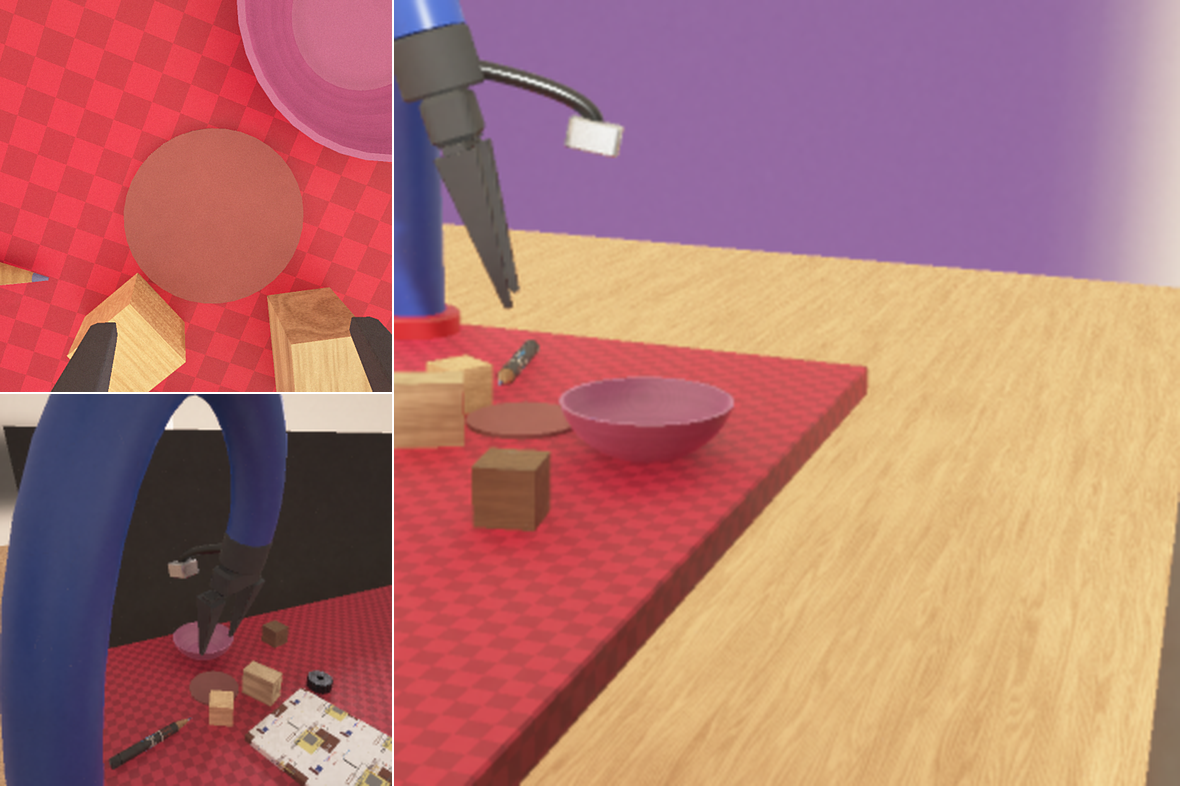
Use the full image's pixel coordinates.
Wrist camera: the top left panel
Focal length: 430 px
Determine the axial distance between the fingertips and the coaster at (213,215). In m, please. approx. 0.09 meters
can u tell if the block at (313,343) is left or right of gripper right
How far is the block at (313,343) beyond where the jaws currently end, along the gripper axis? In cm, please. approx. 4 centimeters
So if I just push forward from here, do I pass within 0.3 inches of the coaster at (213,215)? no
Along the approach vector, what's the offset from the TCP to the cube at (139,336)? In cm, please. approx. 5 centimeters
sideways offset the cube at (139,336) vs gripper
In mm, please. 35 millimeters to the left
